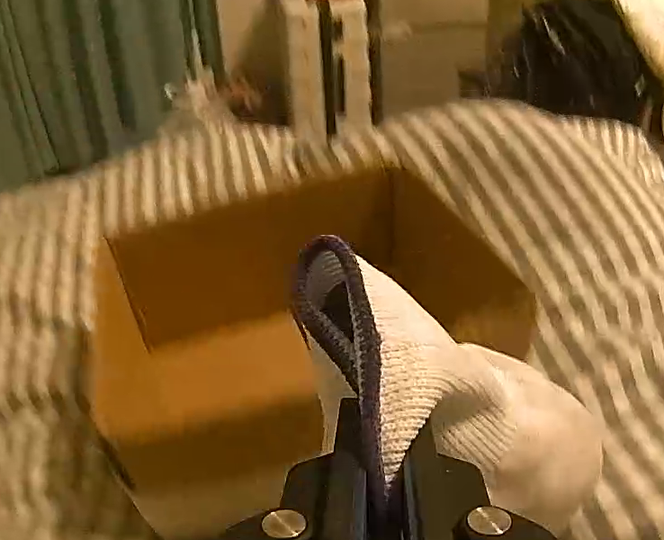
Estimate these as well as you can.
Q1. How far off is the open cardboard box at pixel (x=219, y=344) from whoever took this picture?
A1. 407 mm

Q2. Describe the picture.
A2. A black gripper holds a white knitted item with a dark edge in front of an open cardboard box on striped fabric, with a green curtain in the background.

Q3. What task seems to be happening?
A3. Moving a white knitted item into or out of a cardboard box

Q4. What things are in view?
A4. Gripper, white knitted item with dark trim, cardboard box, striped bedding, green curtain

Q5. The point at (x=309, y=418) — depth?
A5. 229 mm

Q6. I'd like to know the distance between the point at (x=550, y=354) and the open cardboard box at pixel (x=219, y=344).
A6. 236 mm

